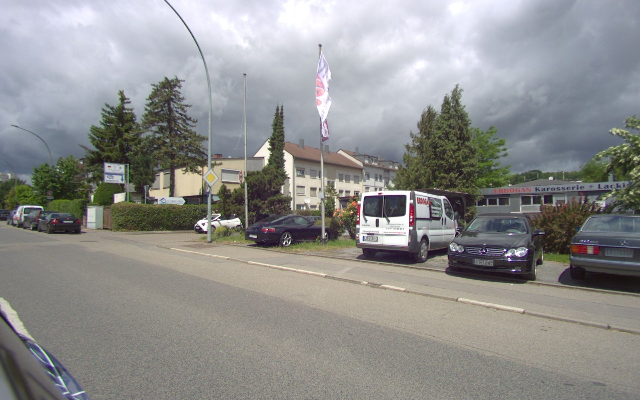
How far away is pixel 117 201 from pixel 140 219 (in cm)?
352

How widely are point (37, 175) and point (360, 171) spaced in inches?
1799

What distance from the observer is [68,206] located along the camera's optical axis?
30409mm

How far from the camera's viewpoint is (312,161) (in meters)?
50.8

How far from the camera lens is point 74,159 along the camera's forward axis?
127ft

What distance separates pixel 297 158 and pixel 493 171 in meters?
25.1

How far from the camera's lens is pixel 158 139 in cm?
2642

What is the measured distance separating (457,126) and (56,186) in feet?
135

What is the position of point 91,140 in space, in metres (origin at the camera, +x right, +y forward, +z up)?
(-20.77, 30.93, 5.25)

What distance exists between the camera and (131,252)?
11978mm

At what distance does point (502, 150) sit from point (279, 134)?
89.4ft

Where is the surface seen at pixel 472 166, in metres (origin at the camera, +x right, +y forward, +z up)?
(13.02, 27.57, 2.58)

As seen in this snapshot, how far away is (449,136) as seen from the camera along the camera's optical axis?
2795 centimetres

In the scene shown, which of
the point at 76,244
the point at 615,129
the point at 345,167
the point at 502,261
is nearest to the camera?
the point at 502,261

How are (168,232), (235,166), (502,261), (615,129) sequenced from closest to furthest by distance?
(502,261), (615,129), (168,232), (235,166)

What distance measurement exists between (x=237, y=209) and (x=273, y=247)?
13.9 feet

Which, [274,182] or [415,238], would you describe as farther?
[274,182]

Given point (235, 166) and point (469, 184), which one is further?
point (235, 166)

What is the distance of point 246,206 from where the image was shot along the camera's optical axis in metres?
16.5

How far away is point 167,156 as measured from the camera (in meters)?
26.2

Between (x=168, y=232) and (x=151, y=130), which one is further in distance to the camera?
(x=151, y=130)

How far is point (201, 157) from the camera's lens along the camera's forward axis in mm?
28903

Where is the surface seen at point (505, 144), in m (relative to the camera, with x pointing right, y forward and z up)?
(23.84, 41.65, 6.57)
